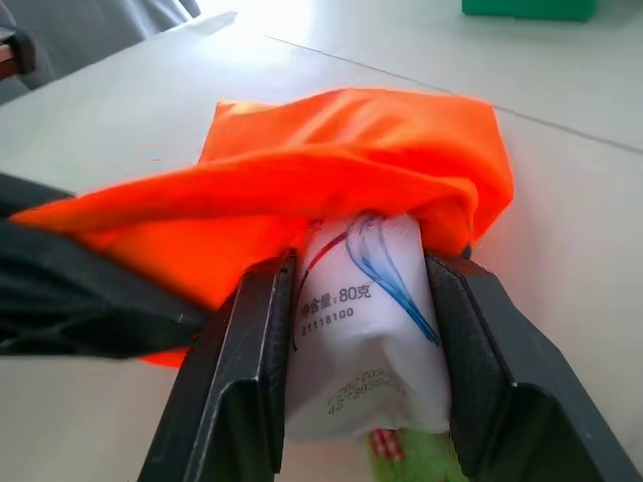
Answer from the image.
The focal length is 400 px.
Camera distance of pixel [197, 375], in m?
approx. 0.060 m
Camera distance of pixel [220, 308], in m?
approx. 0.071 m
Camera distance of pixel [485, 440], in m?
approx. 0.061 m
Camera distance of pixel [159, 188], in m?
approx. 0.092 m
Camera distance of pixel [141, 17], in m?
approx. 0.817 m
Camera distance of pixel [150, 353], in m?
approx. 0.091 m
